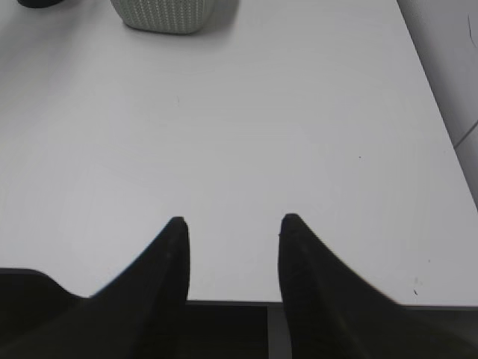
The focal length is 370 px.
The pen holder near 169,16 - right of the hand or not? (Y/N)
N.
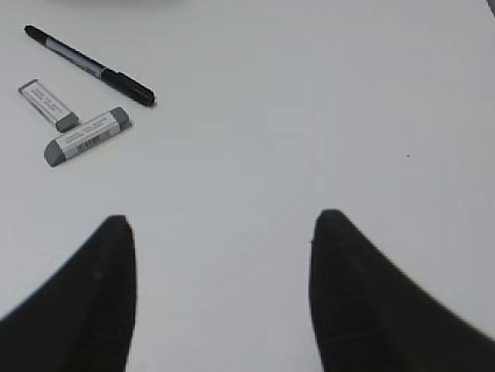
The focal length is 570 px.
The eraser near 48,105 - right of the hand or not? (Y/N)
N.
